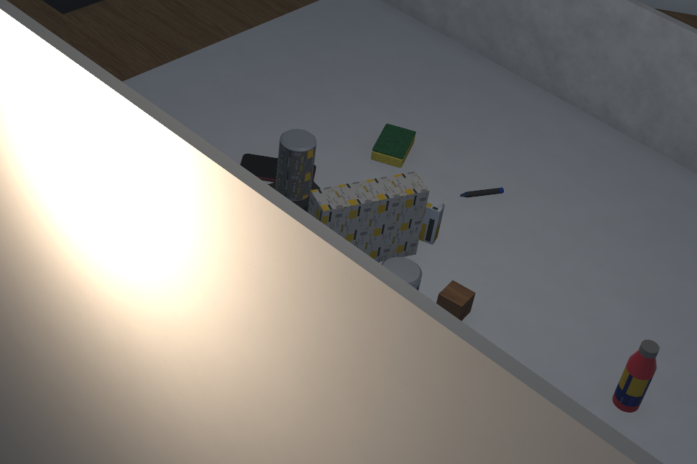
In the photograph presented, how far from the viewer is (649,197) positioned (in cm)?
225.2

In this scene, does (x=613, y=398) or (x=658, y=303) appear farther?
(x=658, y=303)

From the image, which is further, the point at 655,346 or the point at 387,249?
the point at 387,249

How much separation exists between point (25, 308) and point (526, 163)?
3.551ft

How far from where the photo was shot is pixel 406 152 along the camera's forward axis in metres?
2.228

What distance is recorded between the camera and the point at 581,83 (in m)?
2.447

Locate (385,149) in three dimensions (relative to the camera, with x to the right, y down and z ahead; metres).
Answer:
(0.077, -0.173, 2.221)

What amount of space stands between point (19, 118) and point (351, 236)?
62.7cm

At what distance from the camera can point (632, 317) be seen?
196.3 centimetres

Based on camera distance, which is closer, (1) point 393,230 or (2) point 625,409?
(2) point 625,409

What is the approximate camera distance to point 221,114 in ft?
7.538

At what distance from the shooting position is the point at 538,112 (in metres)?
2.451

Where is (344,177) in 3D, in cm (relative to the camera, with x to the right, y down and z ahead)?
(-0.8, -11.3, 218.2)

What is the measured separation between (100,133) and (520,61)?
136.9 cm

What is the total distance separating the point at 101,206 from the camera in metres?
1.519

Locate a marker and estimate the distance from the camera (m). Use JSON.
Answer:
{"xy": [482, 192], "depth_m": 2.180}

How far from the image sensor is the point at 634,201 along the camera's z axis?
2.234m

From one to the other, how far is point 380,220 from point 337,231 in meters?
0.085

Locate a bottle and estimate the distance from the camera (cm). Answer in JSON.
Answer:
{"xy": [636, 377], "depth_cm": 173.0}
